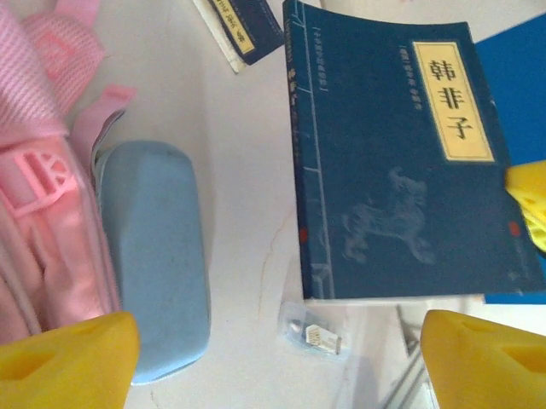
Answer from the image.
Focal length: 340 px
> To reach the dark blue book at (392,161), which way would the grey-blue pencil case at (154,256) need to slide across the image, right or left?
right
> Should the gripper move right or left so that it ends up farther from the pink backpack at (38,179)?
right
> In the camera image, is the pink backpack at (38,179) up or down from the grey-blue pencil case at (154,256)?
up
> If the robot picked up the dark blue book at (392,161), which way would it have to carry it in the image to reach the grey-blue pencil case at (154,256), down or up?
down
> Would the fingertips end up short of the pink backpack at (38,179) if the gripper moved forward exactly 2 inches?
yep
